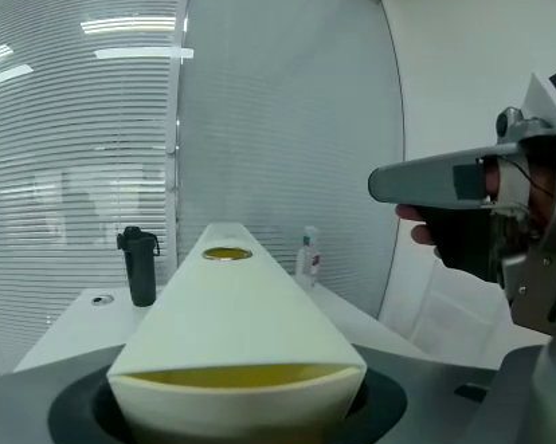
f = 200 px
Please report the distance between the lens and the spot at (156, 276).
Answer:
22.5in
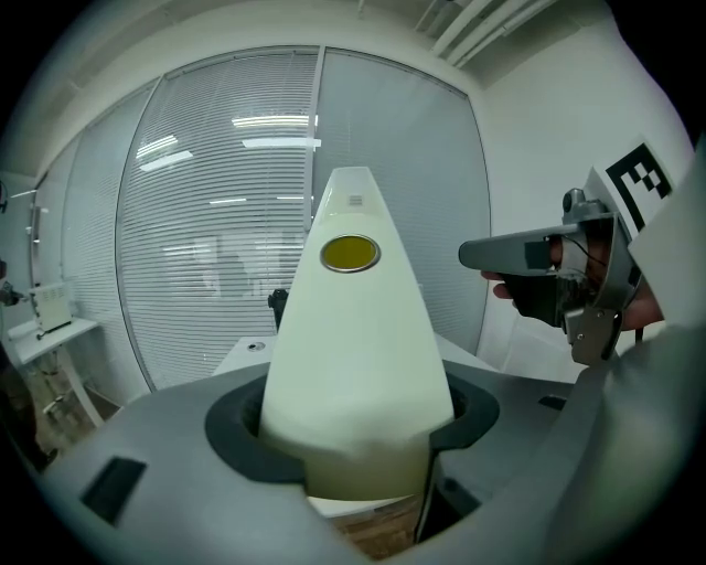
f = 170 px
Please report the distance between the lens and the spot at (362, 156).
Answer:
26.3in
